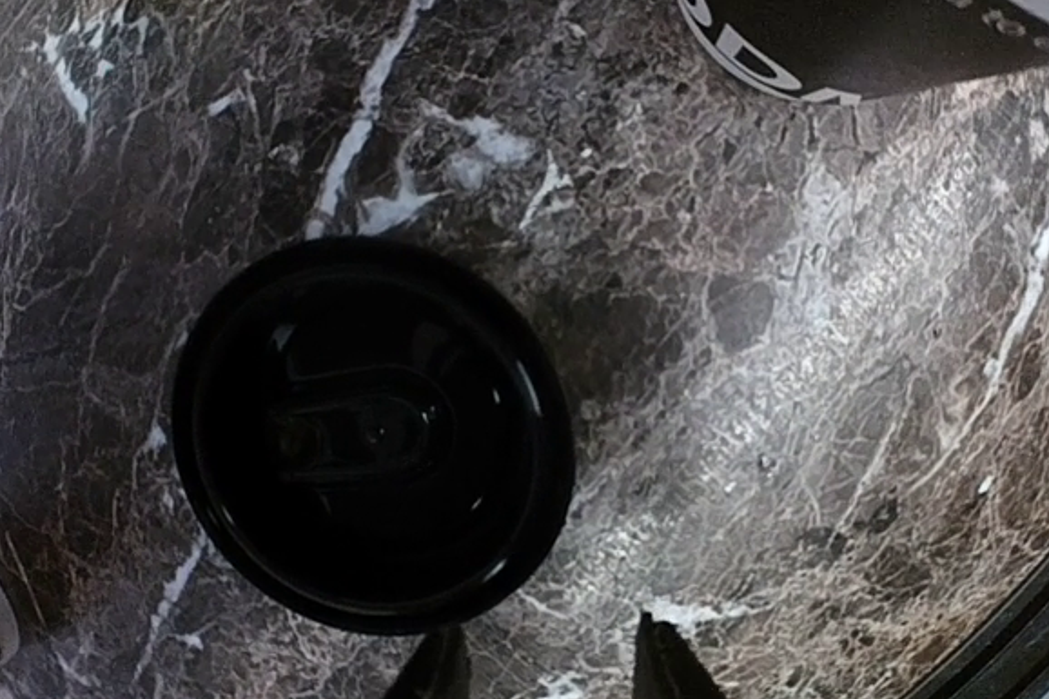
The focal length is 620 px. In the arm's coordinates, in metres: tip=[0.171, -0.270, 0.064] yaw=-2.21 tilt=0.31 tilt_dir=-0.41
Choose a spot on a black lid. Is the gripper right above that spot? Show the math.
Black lid: at (372, 429)
Spot straight below the gripper: (565, 524)
Error right in the image: about -0.043 m
Error up in the image: about 0.026 m
Image right, in the arm's axes = (cos(yaw), sin(yaw)) = (cos(-2.21), sin(-2.21)) = (-0.597, -0.803)
Image up, in the arm's axes = (-sin(yaw), cos(yaw)) = (0.803, -0.597)
Move = error right * image right + error up * image up = -0.043 * (-0.597, -0.803) + 0.026 * (0.803, -0.597) = (0.047, 0.019) m
Goal = tip + move = (0.171, -0.270) + (0.047, 0.019) = (0.218, -0.251) m
Length of the move = sqrt(0.047^2 + 0.019^2) = 0.051 m
Lined up (within 0.02 m)? 0.051 >= 0.02, so no
